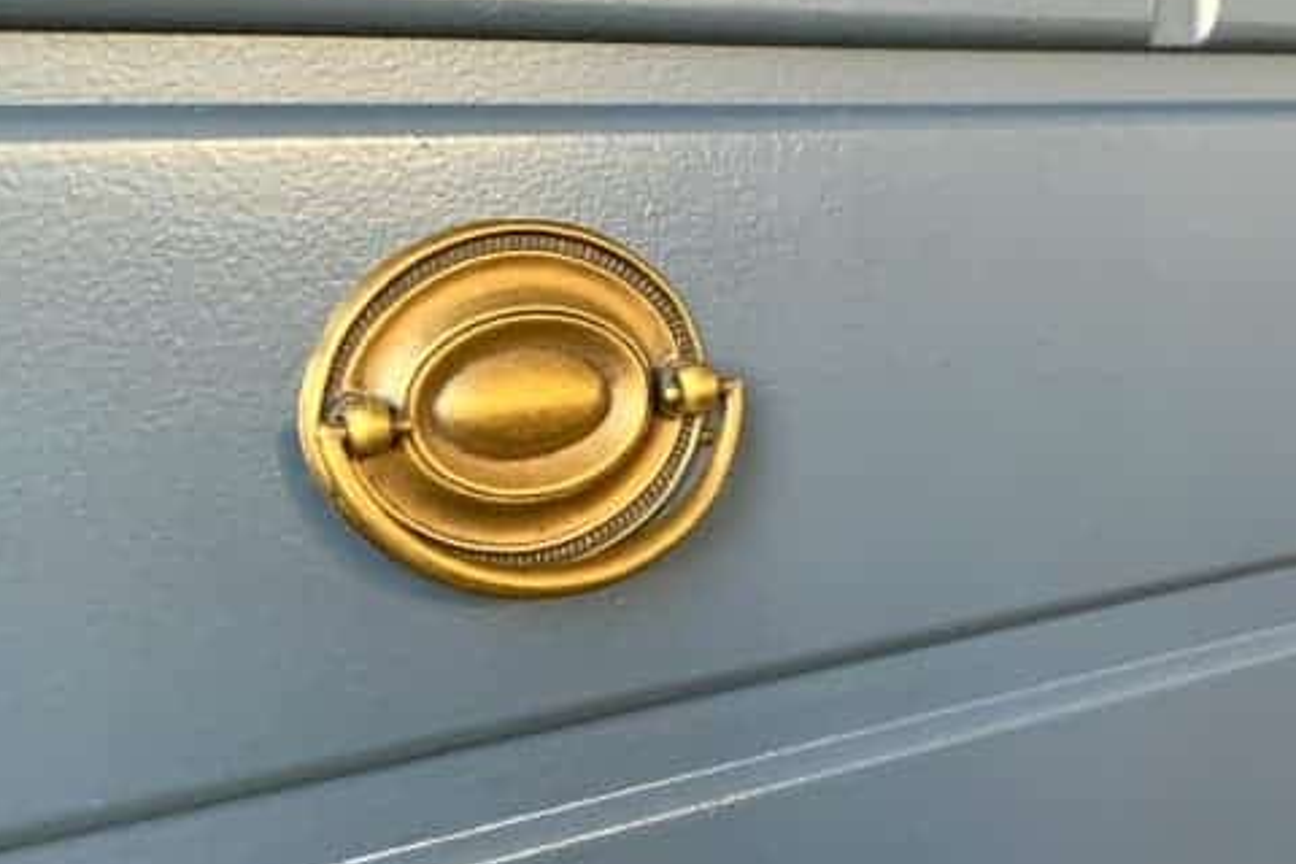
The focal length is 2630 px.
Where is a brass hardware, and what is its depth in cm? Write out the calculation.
Pixel: (517, 411)
Edge pixels: (306, 384), (738, 438)
Size in pixels = √((738 − 306)² + (438 − 384)²) = 435 px
True size ≈ 7.3 cm
Distance = focal length × true size / size in pixels = 2630 × 7.3 / 435 = 44.1 cm
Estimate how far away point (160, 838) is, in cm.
42.9
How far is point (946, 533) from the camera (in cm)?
51.0
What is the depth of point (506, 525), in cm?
44.6
